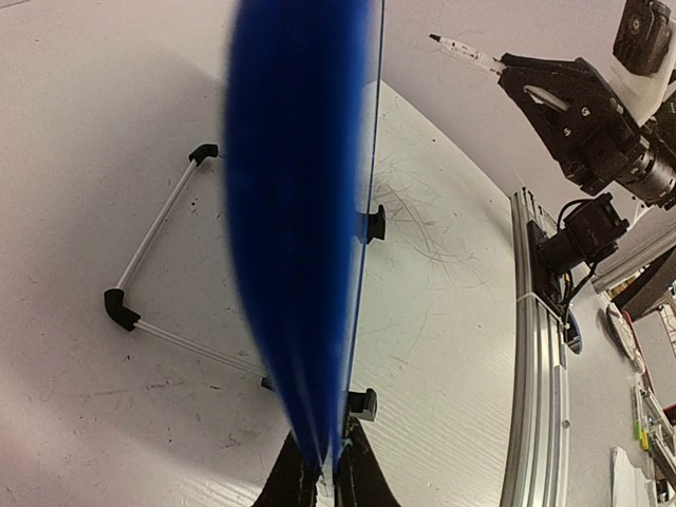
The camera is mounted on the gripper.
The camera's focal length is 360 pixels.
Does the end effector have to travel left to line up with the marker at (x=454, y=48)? no
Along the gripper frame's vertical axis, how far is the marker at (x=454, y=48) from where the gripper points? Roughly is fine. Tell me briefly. You'd move 5 inches up.
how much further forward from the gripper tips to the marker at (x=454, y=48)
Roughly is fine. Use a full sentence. The marker at (x=454, y=48) lies ahead of the gripper tips, along the gripper axis, by 7 inches.
